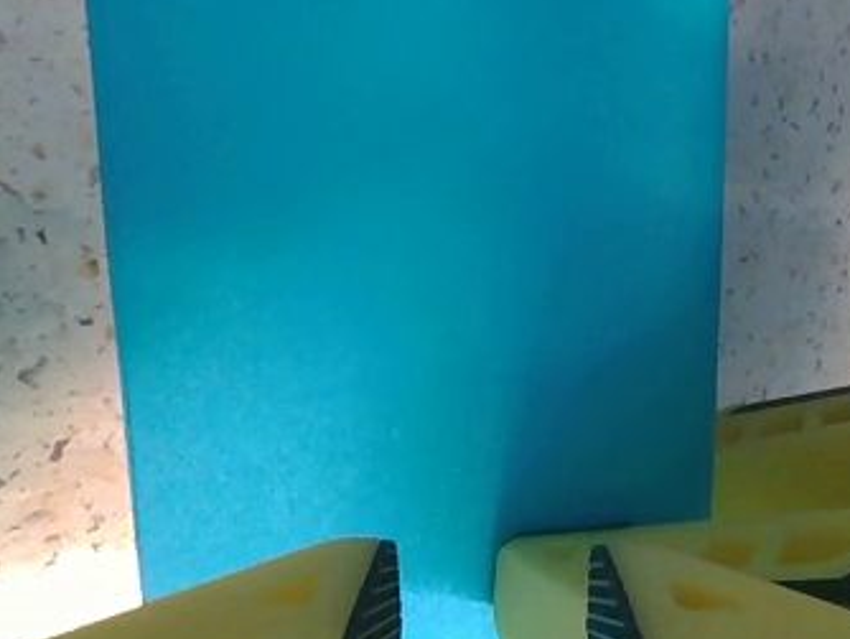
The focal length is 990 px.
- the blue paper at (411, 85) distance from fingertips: 6.6 cm
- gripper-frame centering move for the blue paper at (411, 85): left 1.2 cm, up 2.9 cm
